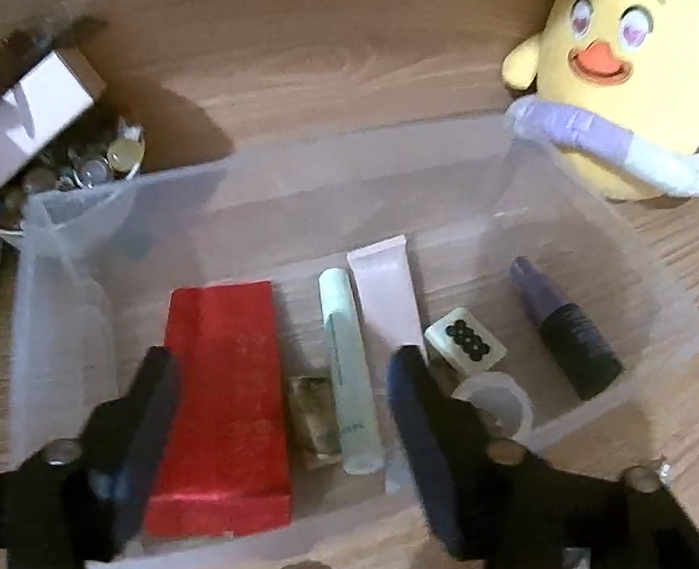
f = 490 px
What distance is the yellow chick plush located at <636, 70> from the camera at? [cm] 24.2 centimetres
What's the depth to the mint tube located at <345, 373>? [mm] 201 millimetres
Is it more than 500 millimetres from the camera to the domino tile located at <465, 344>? no
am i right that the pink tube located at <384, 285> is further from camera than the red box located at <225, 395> yes
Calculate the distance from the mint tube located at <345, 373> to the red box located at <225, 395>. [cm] 5.0 centimetres
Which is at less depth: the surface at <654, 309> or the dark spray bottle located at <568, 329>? the surface at <654, 309>
